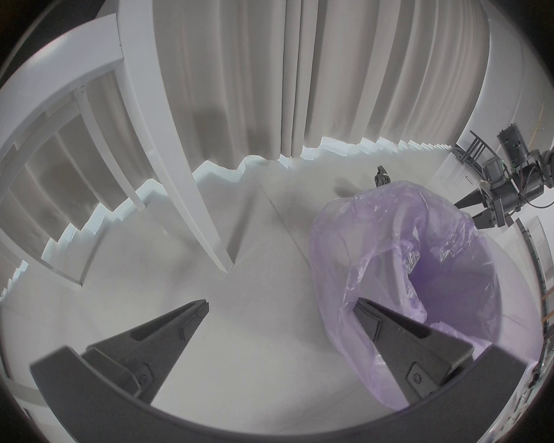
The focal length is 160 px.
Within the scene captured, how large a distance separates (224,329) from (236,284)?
0.305ft

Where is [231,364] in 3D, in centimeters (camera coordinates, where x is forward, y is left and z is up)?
(21.0, 8.2, -25.8)

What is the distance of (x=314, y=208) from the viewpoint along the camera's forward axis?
44.7 cm

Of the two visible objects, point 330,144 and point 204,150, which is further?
point 330,144

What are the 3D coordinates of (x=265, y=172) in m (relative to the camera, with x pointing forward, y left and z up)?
(0.541, 0.040, 0.176)

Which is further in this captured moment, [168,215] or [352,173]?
[352,173]

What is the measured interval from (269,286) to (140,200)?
47.2 centimetres

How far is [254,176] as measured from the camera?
0.53 m

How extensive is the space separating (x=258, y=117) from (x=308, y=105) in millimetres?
204

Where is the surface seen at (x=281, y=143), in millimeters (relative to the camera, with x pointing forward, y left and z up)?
(504, -15, 272)

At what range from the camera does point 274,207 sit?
441 mm

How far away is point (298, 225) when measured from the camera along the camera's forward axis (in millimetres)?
408

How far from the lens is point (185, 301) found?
273 millimetres

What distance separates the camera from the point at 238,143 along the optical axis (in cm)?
46.0

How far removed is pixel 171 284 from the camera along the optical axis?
289 millimetres

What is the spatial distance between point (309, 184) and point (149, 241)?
52.1 cm

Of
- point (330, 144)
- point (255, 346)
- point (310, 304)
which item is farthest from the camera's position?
point (330, 144)

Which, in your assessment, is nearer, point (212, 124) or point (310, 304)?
point (310, 304)

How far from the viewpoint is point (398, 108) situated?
24.12 inches

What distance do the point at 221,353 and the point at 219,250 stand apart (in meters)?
0.20

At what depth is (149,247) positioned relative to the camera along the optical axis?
338 mm

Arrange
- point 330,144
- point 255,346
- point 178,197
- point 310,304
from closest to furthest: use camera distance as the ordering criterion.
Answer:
point 178,197
point 255,346
point 310,304
point 330,144

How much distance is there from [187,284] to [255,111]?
504mm
